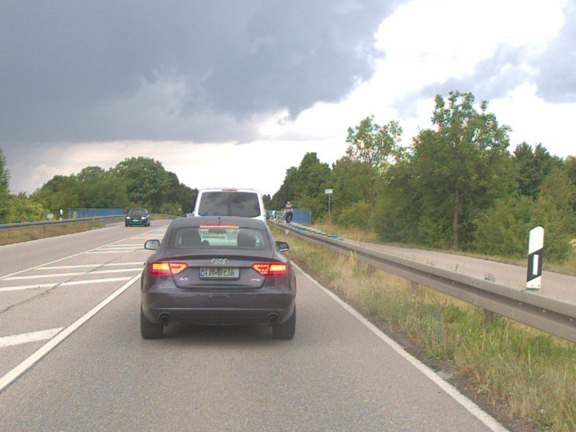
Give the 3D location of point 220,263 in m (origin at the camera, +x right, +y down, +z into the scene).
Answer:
(-0.74, 0.49, 10.12)

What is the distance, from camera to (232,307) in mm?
10030

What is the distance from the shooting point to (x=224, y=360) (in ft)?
30.9

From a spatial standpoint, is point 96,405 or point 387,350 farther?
point 387,350

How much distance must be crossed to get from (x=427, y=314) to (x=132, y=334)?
3619mm

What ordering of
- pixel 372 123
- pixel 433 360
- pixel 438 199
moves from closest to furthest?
pixel 433 360 < pixel 438 199 < pixel 372 123

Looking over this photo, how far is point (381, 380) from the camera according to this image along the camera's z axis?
8.35 metres

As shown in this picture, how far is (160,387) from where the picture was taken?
794cm

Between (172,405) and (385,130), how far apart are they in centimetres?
4472

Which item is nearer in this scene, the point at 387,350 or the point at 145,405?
the point at 145,405

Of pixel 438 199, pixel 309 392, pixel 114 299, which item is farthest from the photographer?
pixel 438 199

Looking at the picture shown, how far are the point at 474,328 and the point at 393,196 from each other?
107 feet

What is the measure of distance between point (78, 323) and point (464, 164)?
25.2 meters

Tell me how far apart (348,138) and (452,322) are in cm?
4120

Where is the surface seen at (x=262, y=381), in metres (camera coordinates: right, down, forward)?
(-0.23, 1.40, 8.29)

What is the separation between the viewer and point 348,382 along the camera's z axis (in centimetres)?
830

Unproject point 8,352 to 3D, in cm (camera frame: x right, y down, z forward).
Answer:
(-294, 137, 973)

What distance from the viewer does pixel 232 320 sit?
400 inches

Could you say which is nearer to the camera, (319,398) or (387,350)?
(319,398)

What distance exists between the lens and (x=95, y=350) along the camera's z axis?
9.88 m

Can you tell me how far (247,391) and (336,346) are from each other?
272 cm

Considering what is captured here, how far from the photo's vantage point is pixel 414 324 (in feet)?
36.9

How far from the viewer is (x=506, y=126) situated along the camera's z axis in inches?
1456
